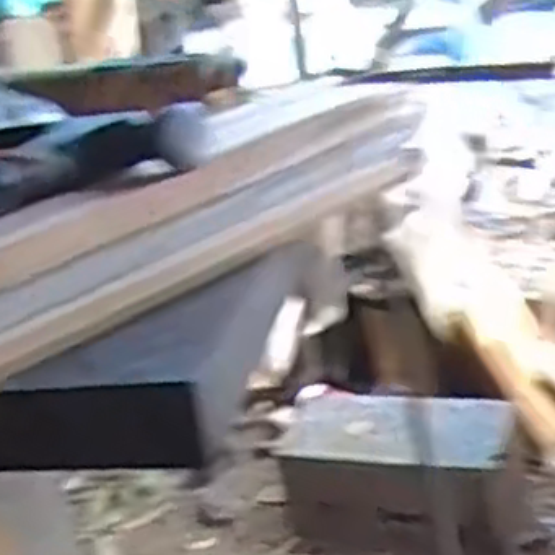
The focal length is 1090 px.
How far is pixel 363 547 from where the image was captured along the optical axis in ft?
6.046

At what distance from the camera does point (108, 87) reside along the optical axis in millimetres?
733

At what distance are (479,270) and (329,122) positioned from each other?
1.795 m

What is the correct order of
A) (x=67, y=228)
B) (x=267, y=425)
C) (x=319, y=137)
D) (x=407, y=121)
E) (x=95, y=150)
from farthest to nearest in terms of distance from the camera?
(x=267, y=425) → (x=407, y=121) → (x=319, y=137) → (x=95, y=150) → (x=67, y=228)

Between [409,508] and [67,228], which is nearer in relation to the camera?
[67,228]

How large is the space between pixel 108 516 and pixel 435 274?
0.841 metres

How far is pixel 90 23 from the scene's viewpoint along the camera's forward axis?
2229 millimetres

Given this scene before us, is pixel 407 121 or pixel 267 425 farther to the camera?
pixel 267 425

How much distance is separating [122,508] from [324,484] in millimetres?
591

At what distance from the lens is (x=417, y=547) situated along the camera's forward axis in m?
1.829

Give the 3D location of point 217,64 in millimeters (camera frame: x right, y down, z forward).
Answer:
(-39, -137, 701)

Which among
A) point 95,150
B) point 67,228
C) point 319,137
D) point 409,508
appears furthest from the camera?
point 409,508

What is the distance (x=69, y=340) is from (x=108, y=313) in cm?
2.0

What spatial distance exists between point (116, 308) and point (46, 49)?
6.321ft

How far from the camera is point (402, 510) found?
72.61 inches

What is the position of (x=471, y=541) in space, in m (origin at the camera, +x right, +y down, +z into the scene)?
(0.306, 0.420, 1.780)

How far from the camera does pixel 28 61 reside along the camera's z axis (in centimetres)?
219.7

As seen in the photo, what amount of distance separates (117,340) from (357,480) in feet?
4.916

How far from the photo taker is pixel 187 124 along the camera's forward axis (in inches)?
17.75

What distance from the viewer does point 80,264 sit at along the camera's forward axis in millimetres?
415

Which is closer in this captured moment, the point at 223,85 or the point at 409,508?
the point at 223,85

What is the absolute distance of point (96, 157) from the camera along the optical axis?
0.451 metres

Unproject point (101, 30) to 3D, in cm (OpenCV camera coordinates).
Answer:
(-36.2, -51.1, 223.2)
